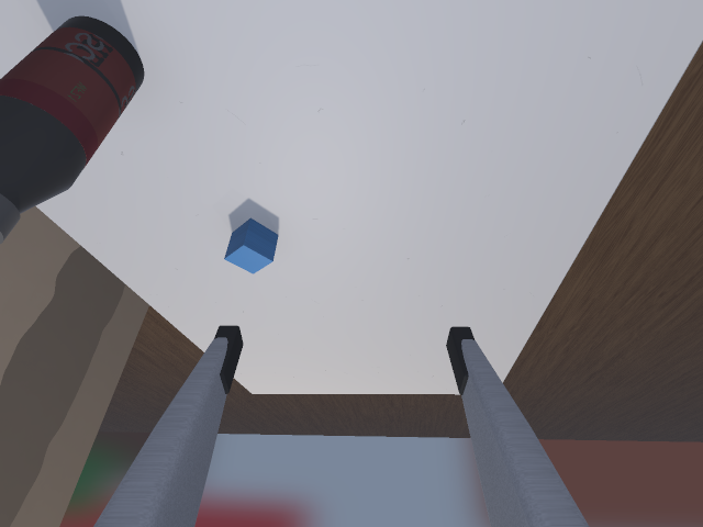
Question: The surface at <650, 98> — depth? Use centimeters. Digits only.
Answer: 24.5

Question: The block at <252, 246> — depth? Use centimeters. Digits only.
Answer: 34.4

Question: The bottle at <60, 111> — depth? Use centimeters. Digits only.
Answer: 18.1

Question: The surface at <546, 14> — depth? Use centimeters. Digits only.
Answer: 20.8

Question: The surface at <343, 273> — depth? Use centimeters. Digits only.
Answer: 42.7

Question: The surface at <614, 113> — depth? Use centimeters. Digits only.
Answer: 25.4

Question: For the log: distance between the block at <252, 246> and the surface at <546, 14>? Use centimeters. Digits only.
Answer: 27.1

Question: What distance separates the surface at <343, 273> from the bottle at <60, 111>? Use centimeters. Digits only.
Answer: 29.2

